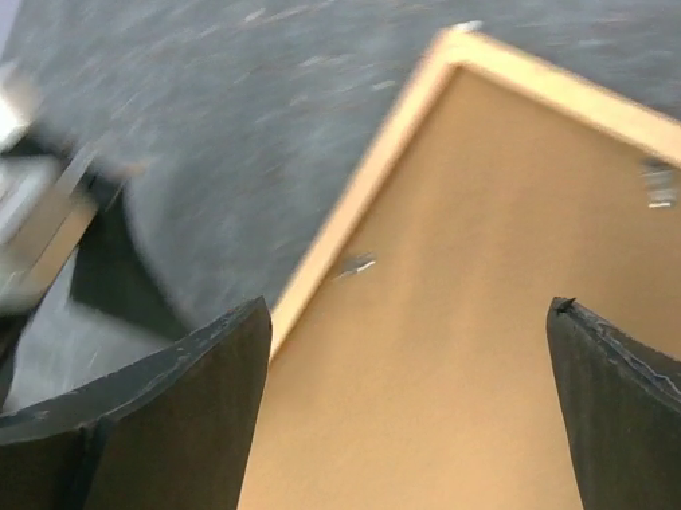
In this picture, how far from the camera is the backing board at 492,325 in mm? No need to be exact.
258 mm.
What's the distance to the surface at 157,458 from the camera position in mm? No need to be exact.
89 mm.
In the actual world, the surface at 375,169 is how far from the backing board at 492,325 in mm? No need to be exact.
100 mm.
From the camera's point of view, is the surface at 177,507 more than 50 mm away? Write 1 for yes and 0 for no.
1
